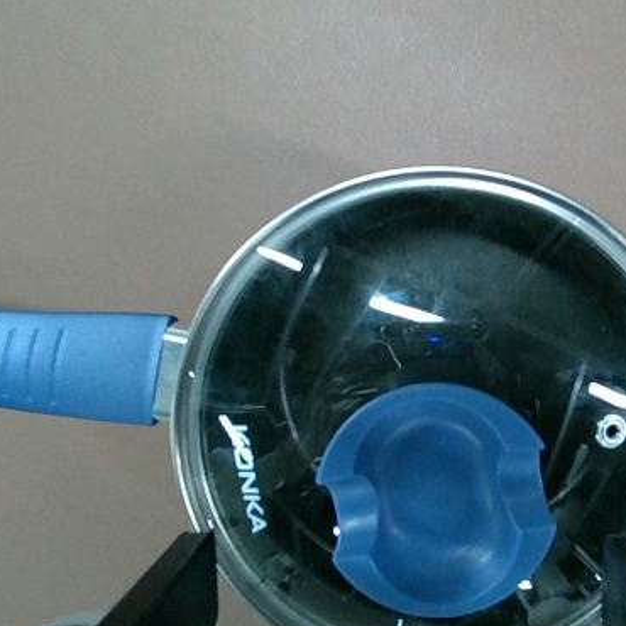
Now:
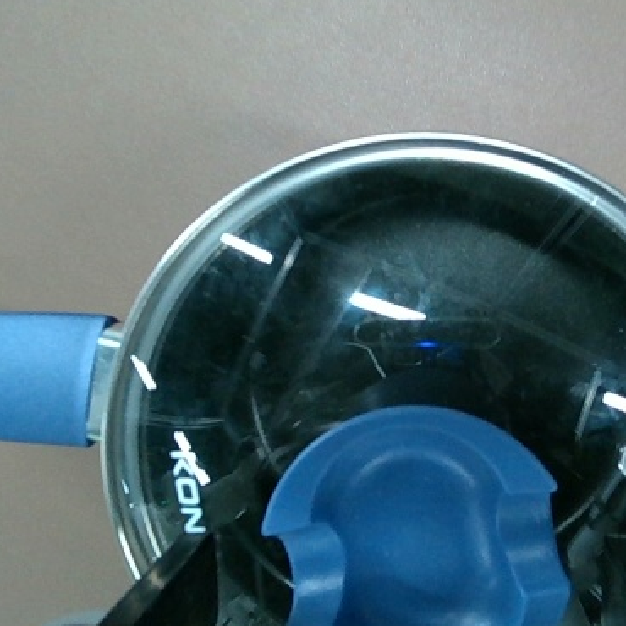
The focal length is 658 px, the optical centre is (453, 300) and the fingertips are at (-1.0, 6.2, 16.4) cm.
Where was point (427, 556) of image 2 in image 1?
[443, 502]
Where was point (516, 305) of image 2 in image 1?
[513, 306]
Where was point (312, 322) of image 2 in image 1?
[347, 320]
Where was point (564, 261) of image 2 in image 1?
[553, 269]
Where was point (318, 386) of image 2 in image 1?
[350, 373]
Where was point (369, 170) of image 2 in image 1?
[394, 195]
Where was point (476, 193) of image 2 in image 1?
[480, 214]
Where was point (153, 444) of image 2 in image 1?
[210, 424]
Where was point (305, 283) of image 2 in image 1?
[342, 288]
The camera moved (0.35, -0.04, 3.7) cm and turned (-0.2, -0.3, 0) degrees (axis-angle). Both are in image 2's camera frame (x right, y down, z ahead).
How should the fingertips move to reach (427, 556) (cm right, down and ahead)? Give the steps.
Match in image 1: (443, 502)
Lens distortion: small
Without the rotation = (443, 502) rotated by (0.2, 0.3, 0) degrees = (446, 499)
Disparity in y = 499 - 556 = -57 px
Pixels from centre = 499 - 300 = 199 px
Depth = (focal length * move down - pixels from centre * move ahead) / disparity = (658 * (-0.04) - 199 * 3.7) / (-57) = (-26.32 - 736.3) / (-57) = -762.62 / (-57) = 13.4 cm
Right of the camera = (x - centre x) * depth / focal length = (427 - 453) * 13.4 / 658 = -0.5 cm
Down from the camera = (y - centre y) * depth / focal length = (556 - 300) * 13.4 / 658 = 5.2 cm
From the fingertips = (right, down, depth) - fingertips = (-0.5, 5.2, 13.4) - (-1.0, 6.2, 16.4) = (0.5, -1.0, -3.0) cm
Between the fingers? maybe
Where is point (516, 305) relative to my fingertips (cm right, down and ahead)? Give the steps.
Match in image 1: (513, 306)
Lens distortion: small
Without the rotation = (513, 306) rotated by (0.2, 0.3, 0) degrees = (516, 304)
Disparity in y = 304 - 305 = -1 px, too small to triangulate
Depth by eye ~ 18.0 cm
Right of the camera = (x - centre x) * depth / focal length = (516 - 453) * 18.0 / 658 = 1.7 cm
Down from the camera = (y - centre y) * depth / focal length = (305 - 300) * 18.0 / 658 = 0.1 cm
From the fingertips = (right, down, depth) - fingertips = (1.7, 0.1, 18.0) - (-1.0, 6.2, 16.4) = (2.7, -6.1, 1.6) cm
Between the fingers? no
